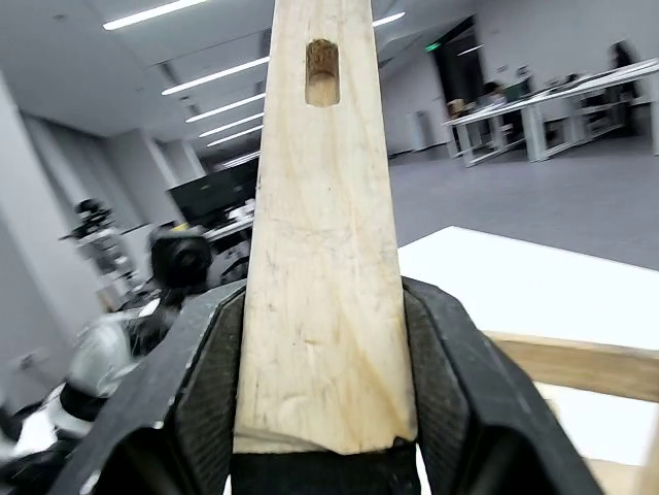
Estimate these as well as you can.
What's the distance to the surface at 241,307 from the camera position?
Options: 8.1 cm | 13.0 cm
8.1 cm
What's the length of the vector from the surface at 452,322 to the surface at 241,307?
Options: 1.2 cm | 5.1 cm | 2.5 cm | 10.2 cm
5.1 cm
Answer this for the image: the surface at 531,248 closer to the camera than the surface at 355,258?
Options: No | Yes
No
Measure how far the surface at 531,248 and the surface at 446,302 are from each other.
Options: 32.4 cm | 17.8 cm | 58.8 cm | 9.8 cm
58.8 cm
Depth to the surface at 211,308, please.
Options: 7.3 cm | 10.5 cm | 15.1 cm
7.3 cm
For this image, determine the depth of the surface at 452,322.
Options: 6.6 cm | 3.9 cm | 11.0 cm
6.6 cm
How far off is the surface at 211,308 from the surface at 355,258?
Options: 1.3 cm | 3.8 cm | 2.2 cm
3.8 cm
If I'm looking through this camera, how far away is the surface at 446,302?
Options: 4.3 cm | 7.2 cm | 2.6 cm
7.2 cm
